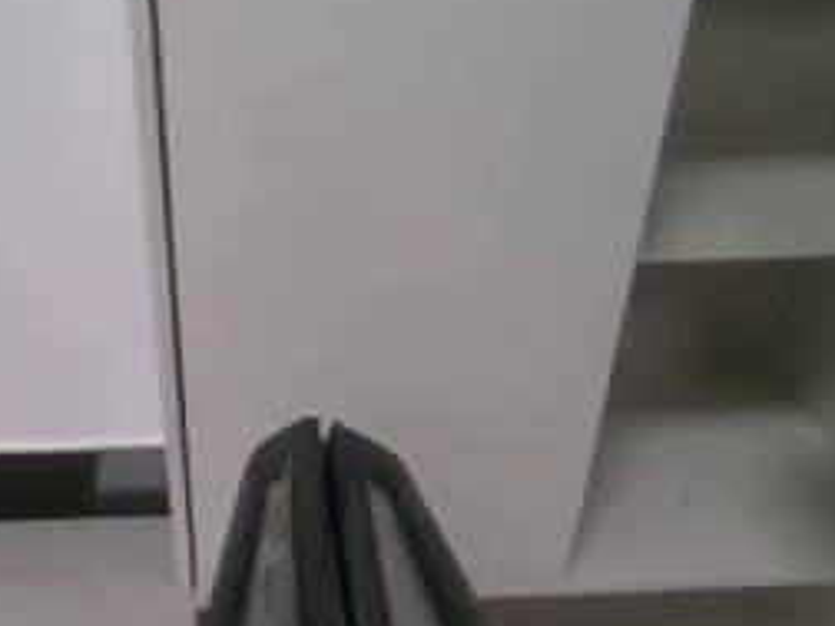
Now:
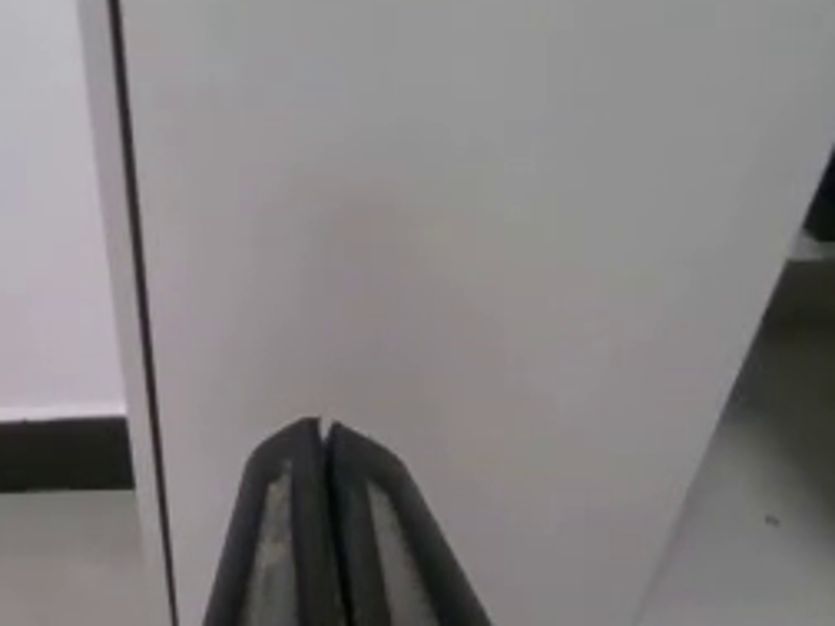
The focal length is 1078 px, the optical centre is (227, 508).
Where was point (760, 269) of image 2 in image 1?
[621, 260]
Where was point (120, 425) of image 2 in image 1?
[154, 450]
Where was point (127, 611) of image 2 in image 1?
[152, 605]
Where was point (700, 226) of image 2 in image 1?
[575, 222]
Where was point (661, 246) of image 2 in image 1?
[549, 237]
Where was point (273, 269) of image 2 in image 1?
[272, 254]
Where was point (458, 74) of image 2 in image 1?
[395, 110]
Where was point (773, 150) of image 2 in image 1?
[619, 164]
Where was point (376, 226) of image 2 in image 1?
[344, 221]
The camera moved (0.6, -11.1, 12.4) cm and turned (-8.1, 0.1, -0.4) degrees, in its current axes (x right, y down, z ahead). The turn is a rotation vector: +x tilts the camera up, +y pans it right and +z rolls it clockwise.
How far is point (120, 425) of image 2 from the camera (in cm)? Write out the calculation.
Same point in image 1: (154, 450)
Lens distortion: small
With the camera's turn undone = (154, 450) rotated by (8.1, -0.1, 0.4) degrees = (152, 294)
Parallax in y = 294 - 425 = -131 px
Pixels from centre = 294 - 508 = -214 px
Depth = (focal length · move down - pixels from centre · move ahead) / parallax = (1078 · (-11.1) - (-214) · 12.4) / (-131) = (-11965.8 - (-2653.6)) / (-131) = -9312.2 / (-131) = 71.1 cm
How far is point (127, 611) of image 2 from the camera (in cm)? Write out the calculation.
Same point in image 1: (152, 605)
Lens distortion: small
With the camera's turn undone = (152, 605) rotated by (8.1, -0.1, 0.4) degrees = (150, 452)
Parallax in y = 452 - 611 = -159 px
Pixels from centre = 452 - 508 = -56 px
Depth = (focal length · move down - pixels from centre · move ahead) / parallax = (1078 · (-11.1) - (-56) · 12.4) / (-159) = (-11965.8 - (-694.4)) / (-159) = -11271.4 / (-159) = 70.9 cm
